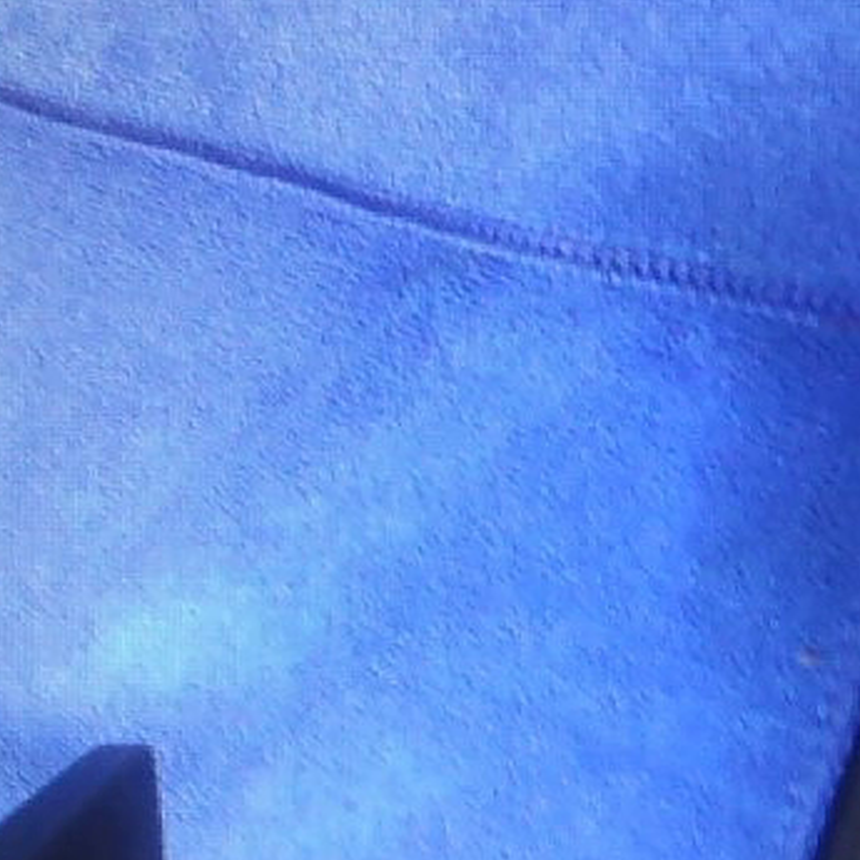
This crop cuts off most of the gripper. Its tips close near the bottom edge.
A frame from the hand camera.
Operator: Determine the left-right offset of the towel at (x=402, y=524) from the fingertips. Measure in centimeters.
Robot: 1.5cm left
